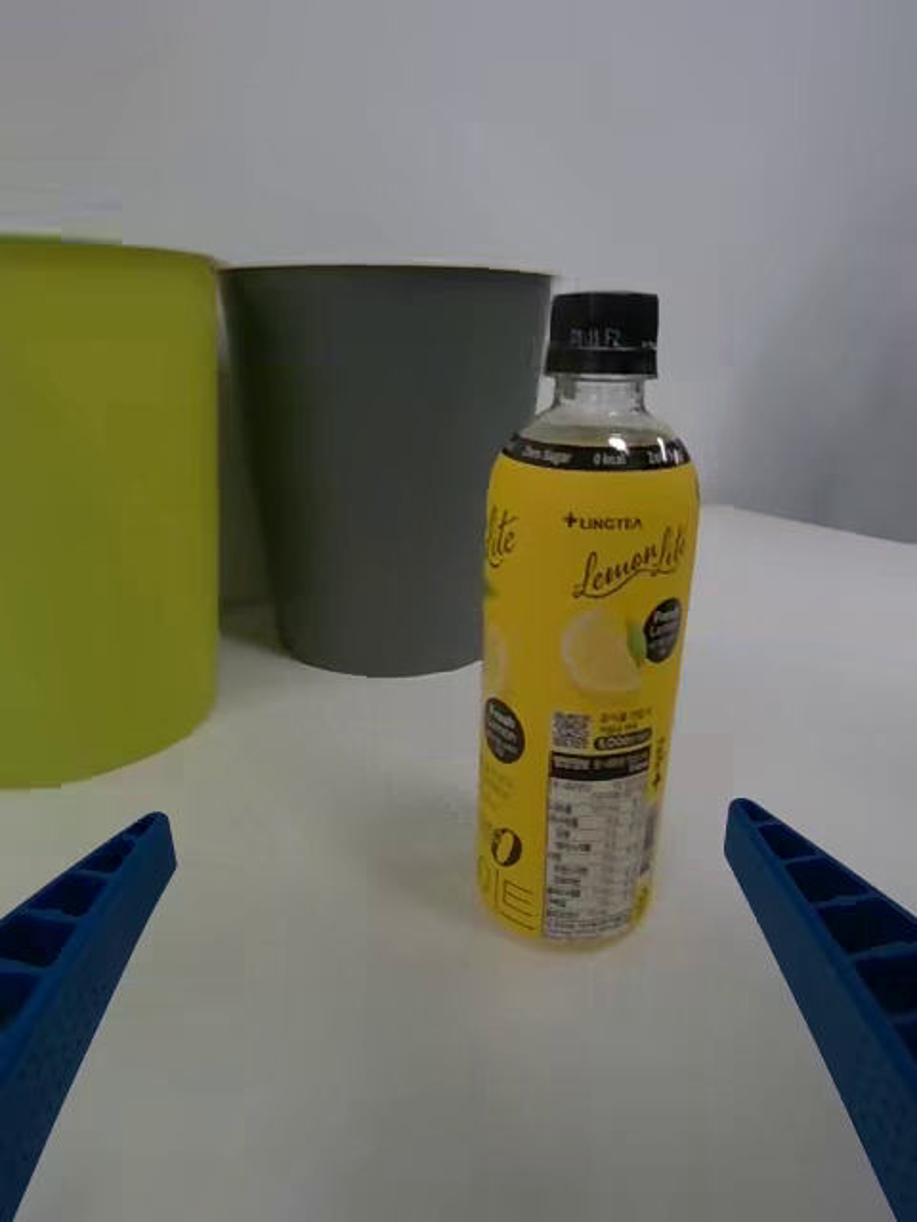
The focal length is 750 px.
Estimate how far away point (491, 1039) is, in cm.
22.1
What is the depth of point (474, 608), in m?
0.460
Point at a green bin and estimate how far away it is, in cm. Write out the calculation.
Location: (96, 508)
Opposite edges: (109, 245), (109, 770)
Apparent span = 770 - 245 = 525 px
Real span ≈ 23.0 cm
Depth = focal length * real span / apparent span = 750 * 23.0 / 525 = 32.9 cm
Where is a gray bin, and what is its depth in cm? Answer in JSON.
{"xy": [383, 468], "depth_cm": 40.9}
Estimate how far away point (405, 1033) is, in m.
0.223
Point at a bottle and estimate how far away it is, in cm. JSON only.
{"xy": [583, 631], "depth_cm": 21.0}
